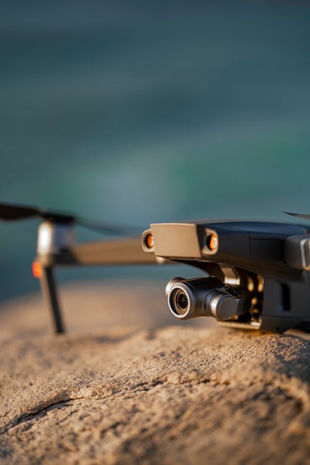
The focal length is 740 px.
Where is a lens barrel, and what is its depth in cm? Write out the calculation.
Position in the image: (201, 299)
Endpoints: (166, 293), (239, 304)
Apparent span = √((239 − 166)² + (304 − 293)²) = 74 px
Actual span ≈ 4.2 cm
Distance from the camera = focal length × actual span / apparent span = 740 × 4.2 / 74 = 42.0 cm
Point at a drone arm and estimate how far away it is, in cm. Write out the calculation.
Position in the image: (112, 253)
Endpoints: (59, 263), (153, 253)
Apparent span = √((153 − 59)² + (263 − 253)²) = 95 px
Actual span ≈ 7.5 cm
Distance from the camera = focal length × actual span / apparent span = 740 × 7.5 / 95 = 58.4 cm
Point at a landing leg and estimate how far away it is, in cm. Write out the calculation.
Position in the image: (51, 297)
Endpoints: (44, 267), (59, 332)
Apparent span = √((59 − 44)² + (332 − 267)²) = 67 px
Actual span ≈ 5.8 cm
Distance from the camera = focal length × actual span / apparent span = 740 × 5.8 / 67 = 64.1 cm
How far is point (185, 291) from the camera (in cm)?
42.0
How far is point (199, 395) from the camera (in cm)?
38.9
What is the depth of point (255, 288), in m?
0.44
